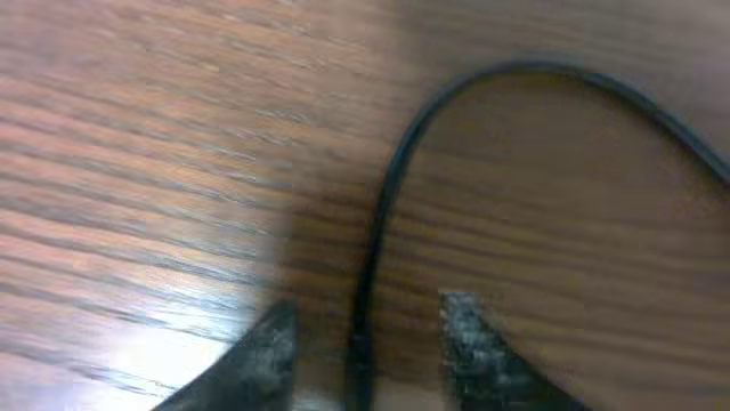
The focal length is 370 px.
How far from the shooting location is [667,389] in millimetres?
107

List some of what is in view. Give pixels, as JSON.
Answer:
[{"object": "blurred black cable", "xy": [392, 171]}]

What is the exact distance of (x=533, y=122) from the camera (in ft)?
0.35

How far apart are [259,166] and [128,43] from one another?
1.87 inches

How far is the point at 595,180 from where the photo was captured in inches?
4.22

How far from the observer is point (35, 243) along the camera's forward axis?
9.4cm

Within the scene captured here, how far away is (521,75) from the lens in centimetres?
10.7

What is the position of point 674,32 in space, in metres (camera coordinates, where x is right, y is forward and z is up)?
(0.095, 0.112, 0.052)

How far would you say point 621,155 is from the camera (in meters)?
0.11

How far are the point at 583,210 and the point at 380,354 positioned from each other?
71mm

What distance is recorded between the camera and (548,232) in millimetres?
106

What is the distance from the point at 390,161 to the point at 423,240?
0.077 feet

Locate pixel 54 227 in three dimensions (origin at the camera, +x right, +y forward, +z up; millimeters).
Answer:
(-79, 94, -6)

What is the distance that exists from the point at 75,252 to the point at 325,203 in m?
0.07

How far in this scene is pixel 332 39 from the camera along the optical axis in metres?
0.10
